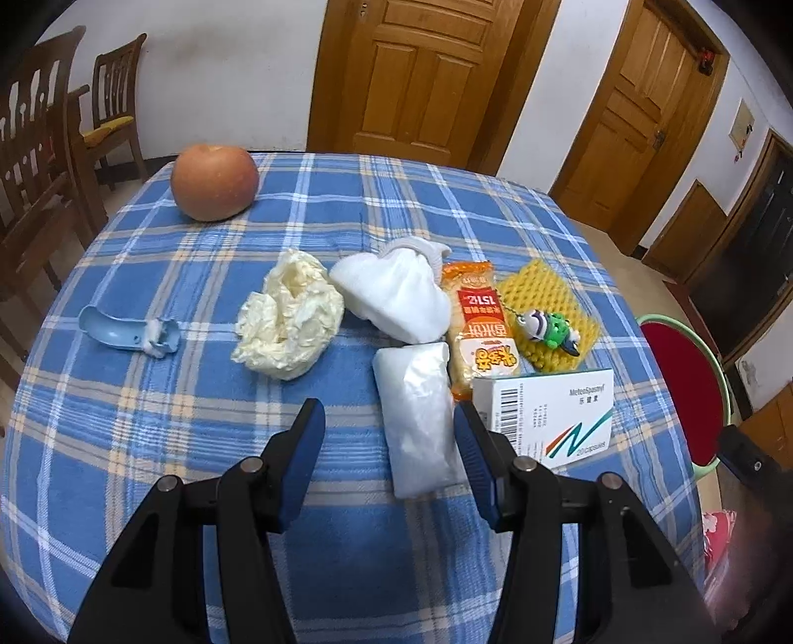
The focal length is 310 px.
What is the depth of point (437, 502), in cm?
12.3
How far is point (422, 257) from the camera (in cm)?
15.8
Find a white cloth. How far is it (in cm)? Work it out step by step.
Position in the image: (397, 293)
Edges: (339, 290), (442, 290)
Span in pixels = 442 - 339 = 103 px
Real span ≈ 5.2 cm
Distance from the camera = focal length · real span / span in pixels = 310 · 5.2 / 103 = 15.7 cm
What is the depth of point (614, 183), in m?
1.545
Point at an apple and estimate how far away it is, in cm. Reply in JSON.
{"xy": [214, 181], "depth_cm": 17.7}
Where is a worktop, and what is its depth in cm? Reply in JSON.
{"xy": [149, 436], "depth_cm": 10.8}
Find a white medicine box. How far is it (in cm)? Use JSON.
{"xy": [550, 416], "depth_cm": 12.7}
